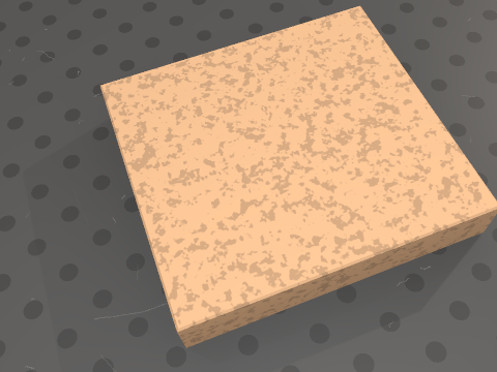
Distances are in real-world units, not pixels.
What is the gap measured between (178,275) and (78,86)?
12.5 centimetres

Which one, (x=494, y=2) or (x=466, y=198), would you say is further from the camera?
(x=494, y=2)

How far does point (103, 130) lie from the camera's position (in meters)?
0.26

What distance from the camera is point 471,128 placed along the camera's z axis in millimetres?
247

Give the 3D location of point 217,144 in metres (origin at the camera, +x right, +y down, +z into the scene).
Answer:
(-0.013, -0.017, 0.222)

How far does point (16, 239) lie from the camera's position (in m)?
0.23

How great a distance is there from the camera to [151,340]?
0.21 meters

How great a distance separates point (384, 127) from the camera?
22.2 centimetres

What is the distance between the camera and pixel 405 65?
0.27 meters

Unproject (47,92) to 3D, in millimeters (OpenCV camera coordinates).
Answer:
(-98, -45, 270)

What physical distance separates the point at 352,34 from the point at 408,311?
12.4 centimetres

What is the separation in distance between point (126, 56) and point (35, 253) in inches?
4.33

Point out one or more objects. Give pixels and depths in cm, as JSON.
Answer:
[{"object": "box", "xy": [288, 170], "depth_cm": 21.4}]

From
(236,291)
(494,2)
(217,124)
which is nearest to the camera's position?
(236,291)

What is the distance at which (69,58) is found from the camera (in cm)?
28.1

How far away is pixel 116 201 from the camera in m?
0.24

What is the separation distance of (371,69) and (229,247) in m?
0.10

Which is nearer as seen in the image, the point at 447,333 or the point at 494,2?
the point at 447,333
